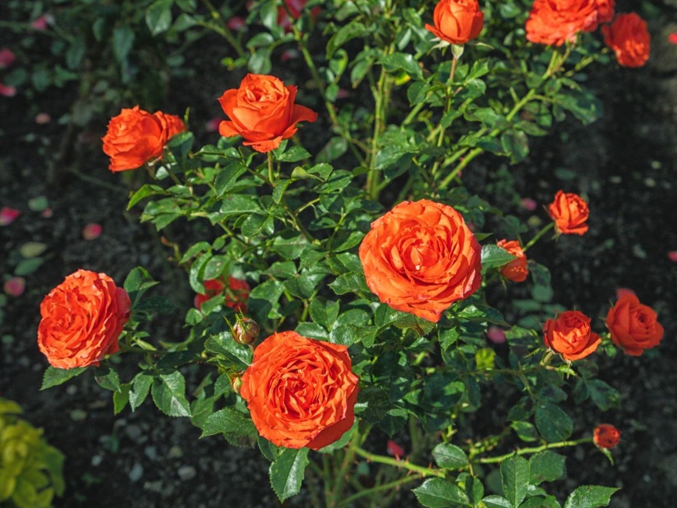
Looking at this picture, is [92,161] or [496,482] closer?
[496,482]

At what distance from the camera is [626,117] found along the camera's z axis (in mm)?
2922

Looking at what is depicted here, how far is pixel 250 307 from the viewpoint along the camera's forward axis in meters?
1.12

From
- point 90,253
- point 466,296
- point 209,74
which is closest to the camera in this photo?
point 466,296

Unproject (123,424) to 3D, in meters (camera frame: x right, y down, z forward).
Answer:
(-0.68, 0.54, 1.99)

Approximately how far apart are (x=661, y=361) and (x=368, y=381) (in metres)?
1.64

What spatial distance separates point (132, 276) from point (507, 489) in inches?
27.2

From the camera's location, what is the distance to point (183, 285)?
219 centimetres

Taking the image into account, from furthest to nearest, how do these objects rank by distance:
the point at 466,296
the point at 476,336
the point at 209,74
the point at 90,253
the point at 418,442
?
the point at 209,74 → the point at 90,253 → the point at 418,442 → the point at 476,336 → the point at 466,296

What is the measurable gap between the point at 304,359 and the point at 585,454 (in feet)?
5.22

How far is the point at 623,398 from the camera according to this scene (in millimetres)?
2157

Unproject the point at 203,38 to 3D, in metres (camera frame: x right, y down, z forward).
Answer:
(-0.64, -1.03, 3.00)

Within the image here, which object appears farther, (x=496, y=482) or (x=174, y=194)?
(x=496, y=482)

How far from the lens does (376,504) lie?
179 centimetres

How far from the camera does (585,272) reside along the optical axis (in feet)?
8.02

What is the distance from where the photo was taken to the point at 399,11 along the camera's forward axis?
4.77 feet

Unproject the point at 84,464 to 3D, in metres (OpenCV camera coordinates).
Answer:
(-0.77, 0.63, 1.91)

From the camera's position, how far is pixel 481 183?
2.62 metres

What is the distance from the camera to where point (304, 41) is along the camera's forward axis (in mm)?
1729

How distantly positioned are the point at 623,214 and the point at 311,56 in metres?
1.51

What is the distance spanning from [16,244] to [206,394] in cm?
156

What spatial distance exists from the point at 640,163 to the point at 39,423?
2.58m
